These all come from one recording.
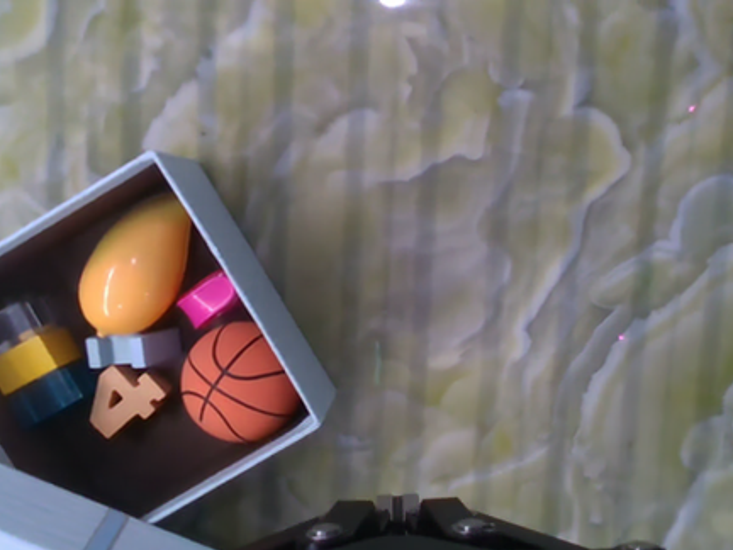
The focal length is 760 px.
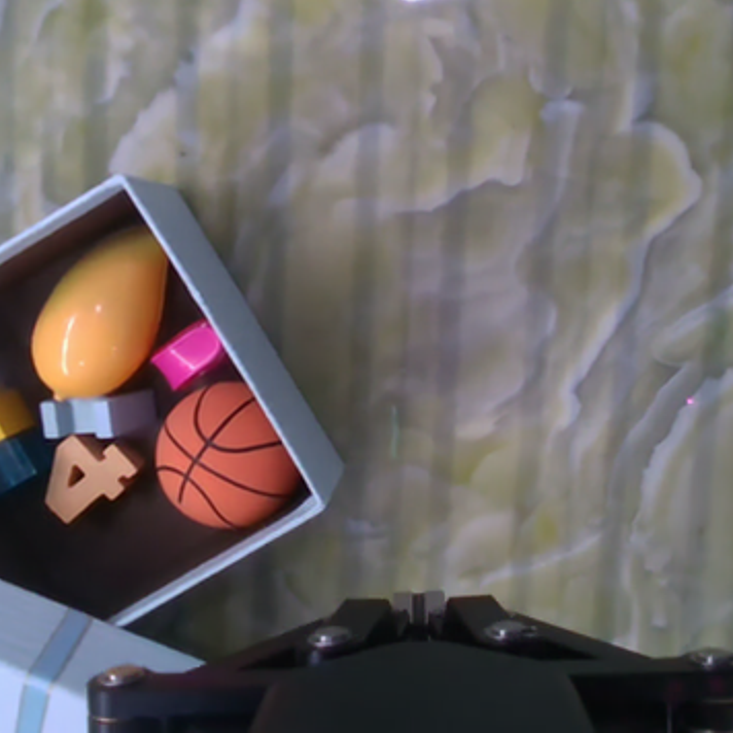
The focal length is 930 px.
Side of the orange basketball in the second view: left.
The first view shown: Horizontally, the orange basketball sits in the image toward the left.
